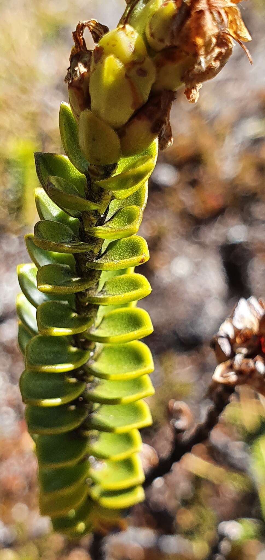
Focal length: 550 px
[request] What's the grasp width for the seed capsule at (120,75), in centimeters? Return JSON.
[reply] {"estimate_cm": 0.6}
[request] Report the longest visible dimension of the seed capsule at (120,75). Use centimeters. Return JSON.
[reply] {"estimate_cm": 1.0}
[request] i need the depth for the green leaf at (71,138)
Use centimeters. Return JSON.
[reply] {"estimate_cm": 6.7}
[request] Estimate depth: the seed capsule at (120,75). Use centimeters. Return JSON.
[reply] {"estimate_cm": 5.5}
